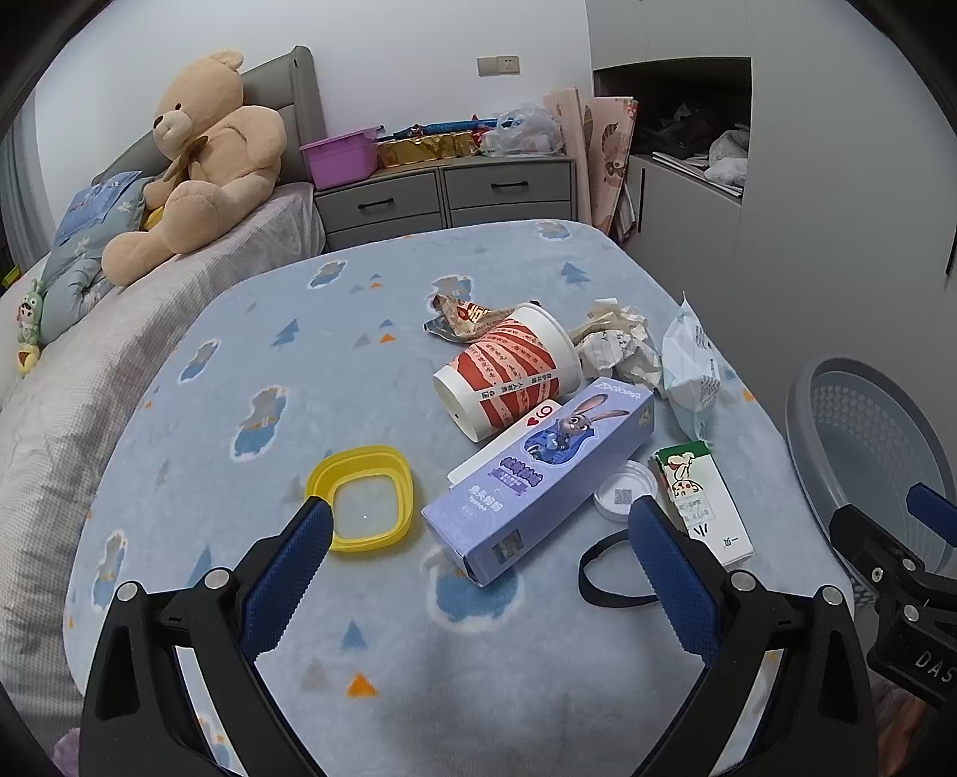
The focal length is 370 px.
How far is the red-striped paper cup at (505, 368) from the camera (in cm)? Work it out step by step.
Physical span ≈ 5.9 cm
Endpoints: (485, 331), (528, 411)
Span in pixels = √((528 − 485)² + (411 − 331)²) = 91 px
Depth = focal length × physical span / span in pixels = 370 × 5.9 / 91 = 24.0 cm
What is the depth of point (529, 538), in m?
0.178
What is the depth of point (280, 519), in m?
0.219
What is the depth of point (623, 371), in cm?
27.4
